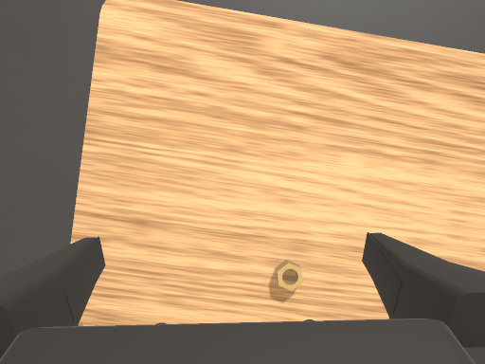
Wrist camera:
Operator: sideways + vertical offset from gripper axis to the nut
Measure in mm. Roughly is fine.
Robot: right: 31 and down: 37
Operator: Shift needed to aim at point (239, 9), excluding any forward motion in mm? Roughly is fine.
Robot: right: 4 and up: 93
Operator: In a straight line, how far is point (155, 84) from the fingertips in mm? Roughly is fine.
Robot: 94
Operator: Gripper needs to go left or right to reach point (148, 160)?
Robot: left
Operator: In gripper-forward terms, how far away is the nut from the tips in mm? Roughly is fine.
Robot: 23
Operator: Point (148, 160): how far in front of the fingers, along the direction the hand points in mm? Roughly is fine.
Robot: 48
Operator: Do the fingers need to come up or go down in the wrist cam's view to aim at point (148, 160)?
Robot: up
